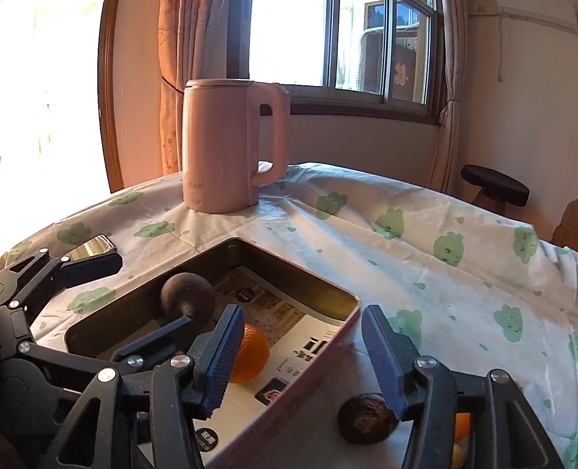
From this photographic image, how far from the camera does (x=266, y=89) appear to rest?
1.114 feet

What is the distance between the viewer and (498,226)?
0.286m

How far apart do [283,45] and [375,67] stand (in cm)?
73.1

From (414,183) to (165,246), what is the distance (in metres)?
2.127

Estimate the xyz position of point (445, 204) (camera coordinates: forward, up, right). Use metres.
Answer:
(0.336, 0.046, 0.228)

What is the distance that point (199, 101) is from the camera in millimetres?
340

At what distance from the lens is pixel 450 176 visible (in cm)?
196.1

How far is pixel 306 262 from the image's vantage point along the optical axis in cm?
30.8

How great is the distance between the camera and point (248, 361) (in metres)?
0.159

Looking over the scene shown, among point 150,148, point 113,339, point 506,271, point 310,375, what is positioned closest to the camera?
point 310,375

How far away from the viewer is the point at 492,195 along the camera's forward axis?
4.832ft

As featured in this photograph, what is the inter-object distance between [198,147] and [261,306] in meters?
0.267

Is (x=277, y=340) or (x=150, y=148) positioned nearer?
(x=277, y=340)

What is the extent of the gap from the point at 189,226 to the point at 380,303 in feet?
0.941

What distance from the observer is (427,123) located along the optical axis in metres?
1.773

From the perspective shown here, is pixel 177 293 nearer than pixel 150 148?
Yes

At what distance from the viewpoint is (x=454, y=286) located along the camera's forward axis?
0.265 m

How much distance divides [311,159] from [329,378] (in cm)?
133.0

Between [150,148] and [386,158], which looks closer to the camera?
[150,148]

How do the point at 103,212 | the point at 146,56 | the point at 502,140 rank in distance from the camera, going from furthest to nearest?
the point at 502,140 > the point at 146,56 > the point at 103,212

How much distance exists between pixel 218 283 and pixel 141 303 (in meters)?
0.089

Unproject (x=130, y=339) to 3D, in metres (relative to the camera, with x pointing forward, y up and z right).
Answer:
(0.194, -0.094, -0.146)

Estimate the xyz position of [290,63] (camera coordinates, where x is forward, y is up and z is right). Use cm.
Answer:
(117.4, 90.2, 0.0)
